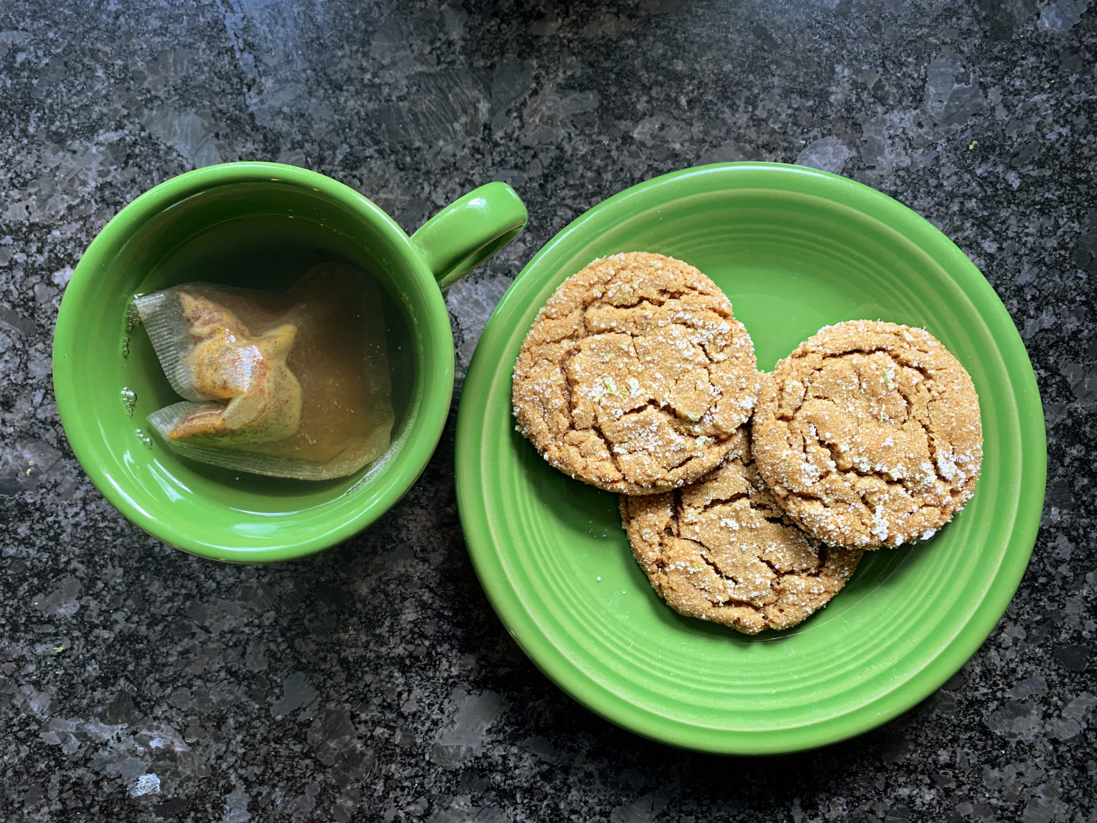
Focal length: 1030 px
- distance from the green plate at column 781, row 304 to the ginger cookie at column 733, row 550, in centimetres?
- roughly 7.0 centimetres
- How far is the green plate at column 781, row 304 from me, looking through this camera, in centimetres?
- That's 28.8 centimetres.
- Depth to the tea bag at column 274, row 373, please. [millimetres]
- Depth: 256 millimetres.
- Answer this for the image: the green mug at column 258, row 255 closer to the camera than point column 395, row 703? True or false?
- True.
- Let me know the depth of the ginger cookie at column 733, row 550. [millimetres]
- Roughly 280 millimetres.
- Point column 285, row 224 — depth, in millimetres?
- I'd estimate 254 millimetres.
